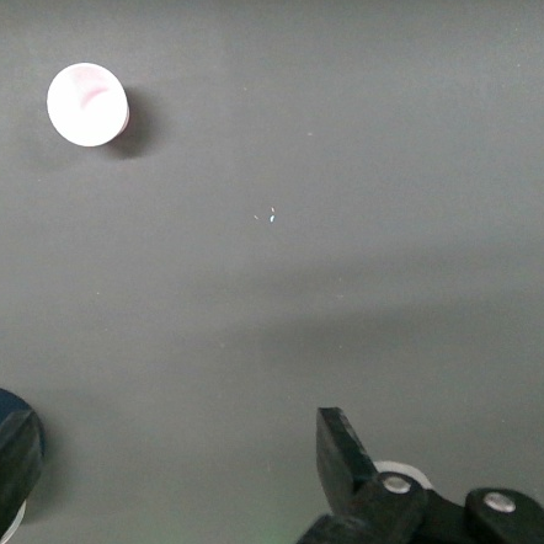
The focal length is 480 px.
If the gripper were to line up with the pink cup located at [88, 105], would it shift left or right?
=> To bring the tool in line with the pink cup located at [88, 105], nudge it left.
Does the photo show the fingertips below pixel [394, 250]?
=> Yes.
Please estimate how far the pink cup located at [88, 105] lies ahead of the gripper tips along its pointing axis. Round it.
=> The axial distance from the jaws to the pink cup located at [88, 105] is 13 in.
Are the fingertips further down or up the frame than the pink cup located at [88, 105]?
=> The fingertips are further down in the frame.
